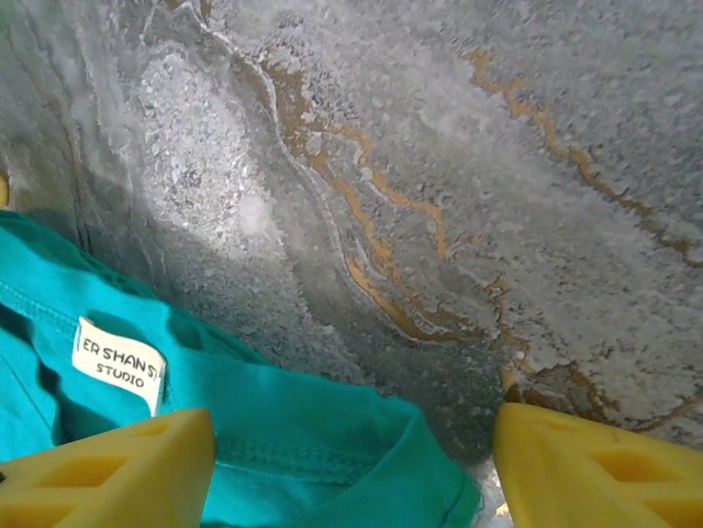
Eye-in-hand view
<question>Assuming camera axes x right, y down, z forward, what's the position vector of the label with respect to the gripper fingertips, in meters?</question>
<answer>-0.068, -0.007, 0.031</answer>
